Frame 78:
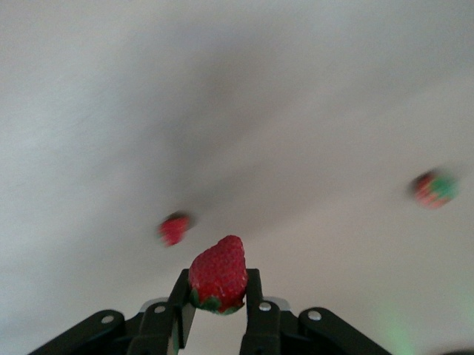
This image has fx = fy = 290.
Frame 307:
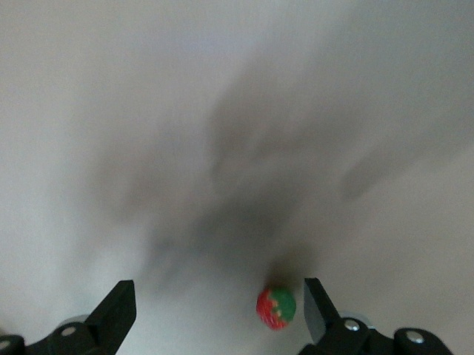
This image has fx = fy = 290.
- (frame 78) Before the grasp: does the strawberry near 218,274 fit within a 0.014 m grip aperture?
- No
